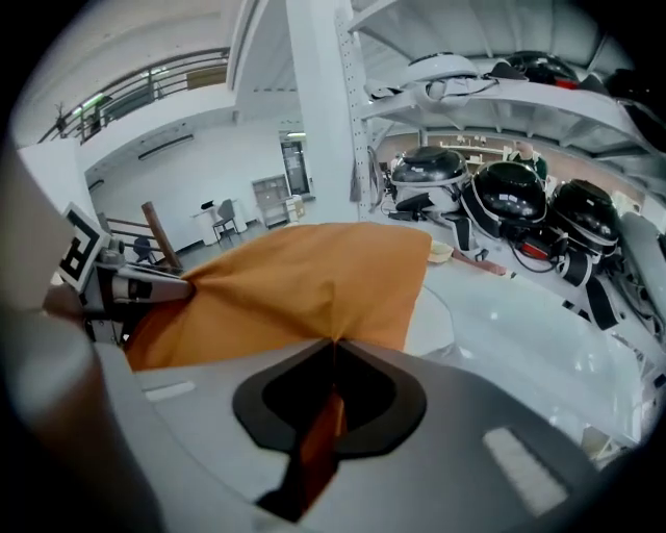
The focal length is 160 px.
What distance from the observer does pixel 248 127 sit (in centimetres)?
258.5

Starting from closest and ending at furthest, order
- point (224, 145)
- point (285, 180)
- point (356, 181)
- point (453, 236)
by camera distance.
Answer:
point (453, 236), point (356, 181), point (224, 145), point (285, 180)

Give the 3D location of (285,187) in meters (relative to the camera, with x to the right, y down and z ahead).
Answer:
(-1.314, -1.985, 3.760)

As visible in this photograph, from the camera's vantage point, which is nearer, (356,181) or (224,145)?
(356,181)

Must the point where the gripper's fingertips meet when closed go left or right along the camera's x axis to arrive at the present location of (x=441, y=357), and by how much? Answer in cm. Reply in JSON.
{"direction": "right", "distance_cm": 36.5}

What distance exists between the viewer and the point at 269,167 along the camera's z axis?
328.6 centimetres

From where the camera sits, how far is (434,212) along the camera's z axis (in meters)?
0.469

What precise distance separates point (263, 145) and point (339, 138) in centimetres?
377.0

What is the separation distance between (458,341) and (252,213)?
4.235m

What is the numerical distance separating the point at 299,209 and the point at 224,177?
2.054m

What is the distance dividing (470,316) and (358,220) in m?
0.715

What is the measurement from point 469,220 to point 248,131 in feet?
14.223

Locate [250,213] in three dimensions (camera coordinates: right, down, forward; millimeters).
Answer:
(-2099, -1226, 3473)

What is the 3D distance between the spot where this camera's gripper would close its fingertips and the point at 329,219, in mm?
740

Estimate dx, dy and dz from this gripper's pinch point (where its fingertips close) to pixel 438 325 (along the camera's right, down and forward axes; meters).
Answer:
(0.355, 0.155, 0.352)

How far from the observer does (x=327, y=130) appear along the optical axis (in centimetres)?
51.5

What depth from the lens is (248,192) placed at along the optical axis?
3223 millimetres

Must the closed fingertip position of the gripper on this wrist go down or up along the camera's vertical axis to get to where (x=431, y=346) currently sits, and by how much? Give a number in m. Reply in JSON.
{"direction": "down", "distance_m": 0.219}

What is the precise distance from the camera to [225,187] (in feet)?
9.380

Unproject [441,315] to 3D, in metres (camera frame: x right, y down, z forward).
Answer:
(0.366, 0.180, 0.470)

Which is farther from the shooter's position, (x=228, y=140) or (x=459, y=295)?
(x=228, y=140)

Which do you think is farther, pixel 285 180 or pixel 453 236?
pixel 285 180

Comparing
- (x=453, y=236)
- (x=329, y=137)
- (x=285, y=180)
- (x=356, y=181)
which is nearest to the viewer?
(x=453, y=236)

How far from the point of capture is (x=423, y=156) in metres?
0.471

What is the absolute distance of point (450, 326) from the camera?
0.455 m

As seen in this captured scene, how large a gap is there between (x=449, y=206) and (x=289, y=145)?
4.757 meters

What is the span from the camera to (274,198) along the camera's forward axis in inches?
145.49
